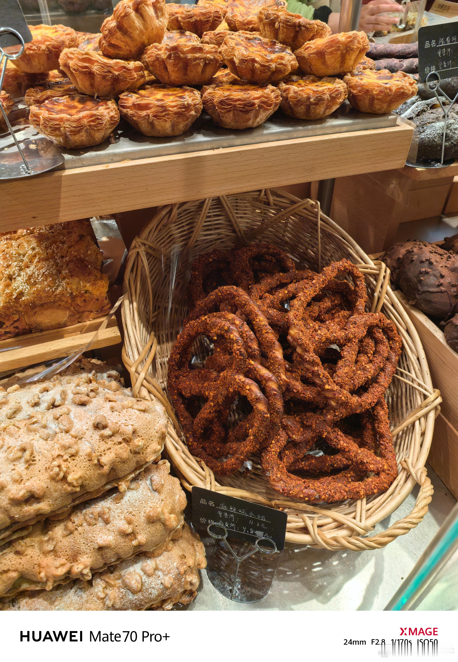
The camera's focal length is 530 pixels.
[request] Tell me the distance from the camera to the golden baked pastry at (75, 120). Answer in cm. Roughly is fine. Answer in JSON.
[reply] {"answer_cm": 42}
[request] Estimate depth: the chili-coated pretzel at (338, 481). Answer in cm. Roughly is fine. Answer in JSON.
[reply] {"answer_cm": 51}
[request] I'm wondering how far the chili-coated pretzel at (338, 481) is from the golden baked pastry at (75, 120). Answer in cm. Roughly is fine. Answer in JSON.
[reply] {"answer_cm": 40}
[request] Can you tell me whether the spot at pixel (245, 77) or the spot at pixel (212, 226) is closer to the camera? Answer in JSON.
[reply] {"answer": "spot at pixel (245, 77)"}
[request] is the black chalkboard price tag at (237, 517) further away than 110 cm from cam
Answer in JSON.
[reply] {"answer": false}
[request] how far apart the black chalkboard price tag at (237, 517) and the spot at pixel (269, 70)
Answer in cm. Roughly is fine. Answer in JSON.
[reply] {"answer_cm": 41}
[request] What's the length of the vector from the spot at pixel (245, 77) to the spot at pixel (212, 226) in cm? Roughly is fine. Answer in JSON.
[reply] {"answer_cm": 21}
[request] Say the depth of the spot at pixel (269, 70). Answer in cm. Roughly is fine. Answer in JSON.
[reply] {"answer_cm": 49}
